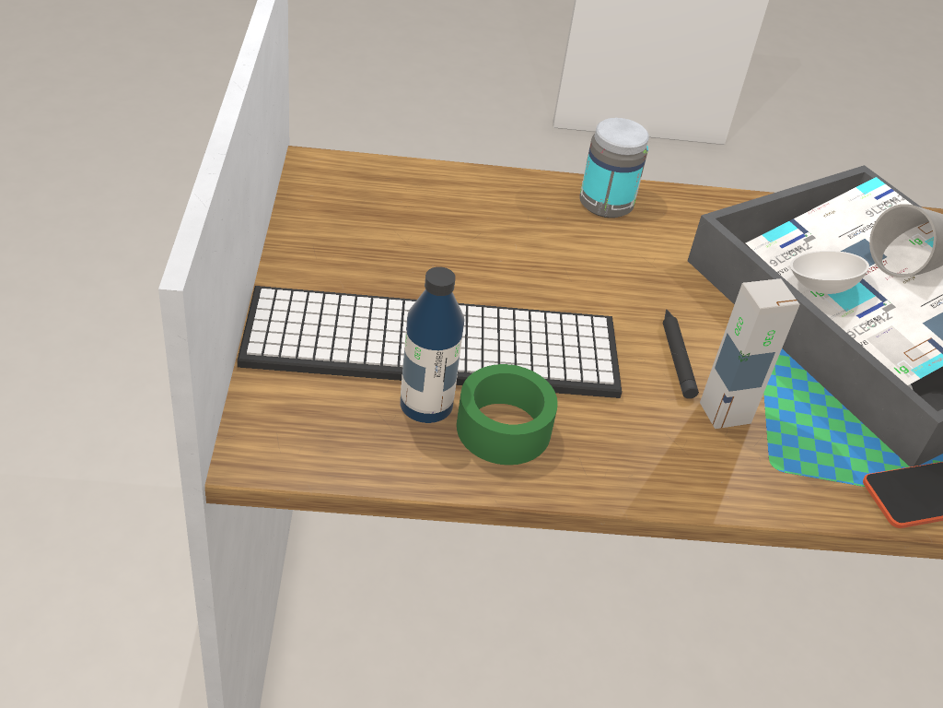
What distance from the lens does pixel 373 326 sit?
1.277 meters

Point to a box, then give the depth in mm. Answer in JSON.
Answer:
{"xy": [749, 352], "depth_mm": 1158}

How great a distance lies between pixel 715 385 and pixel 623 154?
1.221ft

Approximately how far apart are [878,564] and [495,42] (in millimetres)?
2137

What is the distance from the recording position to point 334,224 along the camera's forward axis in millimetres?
1437

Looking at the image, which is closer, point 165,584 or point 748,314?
point 748,314

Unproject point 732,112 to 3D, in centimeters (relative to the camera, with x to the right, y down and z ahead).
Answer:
(76.0, -70.4, 319.9)

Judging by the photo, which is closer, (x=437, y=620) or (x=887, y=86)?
(x=437, y=620)

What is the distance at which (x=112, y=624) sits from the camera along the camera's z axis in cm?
191.3

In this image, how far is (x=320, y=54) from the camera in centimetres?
341.6

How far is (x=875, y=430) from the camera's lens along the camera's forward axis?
1256mm

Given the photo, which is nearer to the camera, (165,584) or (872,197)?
(872,197)

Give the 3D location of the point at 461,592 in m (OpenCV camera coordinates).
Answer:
(-0.018, 0.441, 2.037)

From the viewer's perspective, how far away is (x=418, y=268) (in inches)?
54.70

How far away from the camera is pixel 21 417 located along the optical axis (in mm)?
2231

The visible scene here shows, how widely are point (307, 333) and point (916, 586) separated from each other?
1.473m

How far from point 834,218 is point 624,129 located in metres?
0.299

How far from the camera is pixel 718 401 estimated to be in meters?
1.221
